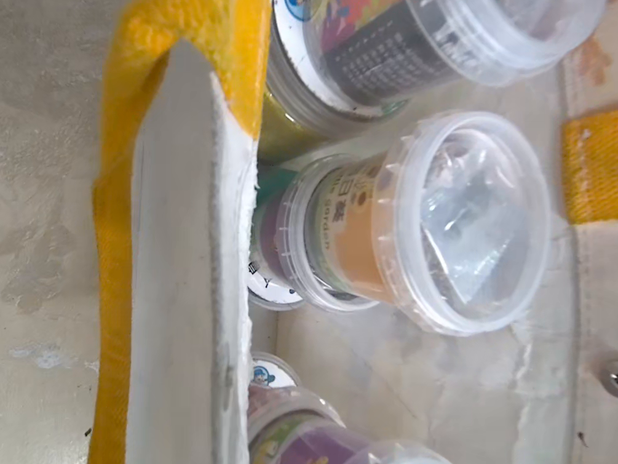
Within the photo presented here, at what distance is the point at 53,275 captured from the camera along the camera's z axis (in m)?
0.254

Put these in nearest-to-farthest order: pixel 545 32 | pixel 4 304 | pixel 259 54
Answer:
1. pixel 259 54
2. pixel 545 32
3. pixel 4 304

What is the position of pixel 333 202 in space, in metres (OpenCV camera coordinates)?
(0.008, -0.011, 0.169)

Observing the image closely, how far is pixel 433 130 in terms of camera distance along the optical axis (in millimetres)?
136

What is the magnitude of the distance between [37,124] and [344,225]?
8.83 inches

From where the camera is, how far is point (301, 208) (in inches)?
7.67

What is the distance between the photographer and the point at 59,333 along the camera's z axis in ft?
0.831

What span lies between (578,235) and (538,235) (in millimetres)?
46

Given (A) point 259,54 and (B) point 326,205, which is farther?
(B) point 326,205

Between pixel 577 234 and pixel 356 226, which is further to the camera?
pixel 577 234

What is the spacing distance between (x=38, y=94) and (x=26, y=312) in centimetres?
13.6

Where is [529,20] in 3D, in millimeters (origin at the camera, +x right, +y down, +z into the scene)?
(58, -53, 123)

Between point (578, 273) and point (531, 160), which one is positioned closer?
point (531, 160)

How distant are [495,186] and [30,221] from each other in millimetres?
264

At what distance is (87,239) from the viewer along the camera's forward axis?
0.870ft

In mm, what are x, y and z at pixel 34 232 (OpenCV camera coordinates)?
(-181, 0, 250)

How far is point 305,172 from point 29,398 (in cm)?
22.4

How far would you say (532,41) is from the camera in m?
0.117

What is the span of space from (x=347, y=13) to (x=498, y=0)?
4.2 cm

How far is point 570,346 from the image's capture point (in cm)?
19.2

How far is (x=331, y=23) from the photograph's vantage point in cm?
14.3

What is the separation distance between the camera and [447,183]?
141 millimetres

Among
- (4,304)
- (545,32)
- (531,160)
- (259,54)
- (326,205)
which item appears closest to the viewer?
(259,54)
